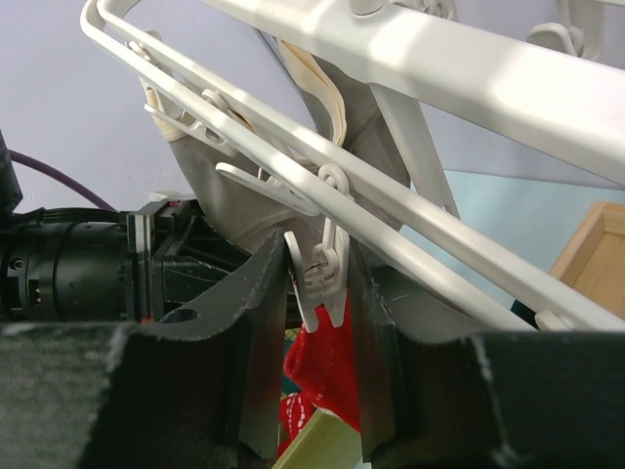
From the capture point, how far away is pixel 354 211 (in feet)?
0.386

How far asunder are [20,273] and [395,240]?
7.43 inches

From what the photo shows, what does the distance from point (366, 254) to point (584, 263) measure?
54.6 centimetres

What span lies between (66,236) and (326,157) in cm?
15.8

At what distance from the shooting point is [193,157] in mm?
201

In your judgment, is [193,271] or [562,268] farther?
[562,268]

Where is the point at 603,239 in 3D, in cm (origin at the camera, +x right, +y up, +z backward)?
(41.9, -1.9, -52.8)

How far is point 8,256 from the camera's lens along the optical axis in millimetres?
187

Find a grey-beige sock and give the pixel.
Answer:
(243, 194)

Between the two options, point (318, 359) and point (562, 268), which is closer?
point (318, 359)

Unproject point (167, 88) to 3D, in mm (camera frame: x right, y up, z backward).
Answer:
(-66, 63, -169)

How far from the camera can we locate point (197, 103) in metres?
0.160

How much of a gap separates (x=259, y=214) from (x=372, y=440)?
142 mm

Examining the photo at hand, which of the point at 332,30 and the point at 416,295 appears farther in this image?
the point at 332,30

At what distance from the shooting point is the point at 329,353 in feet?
0.607

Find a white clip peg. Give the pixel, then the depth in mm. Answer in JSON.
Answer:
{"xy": [328, 274], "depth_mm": 142}

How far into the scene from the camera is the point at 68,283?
0.626 feet

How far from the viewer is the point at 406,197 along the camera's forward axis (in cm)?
11.4

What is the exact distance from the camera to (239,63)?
0.747 metres
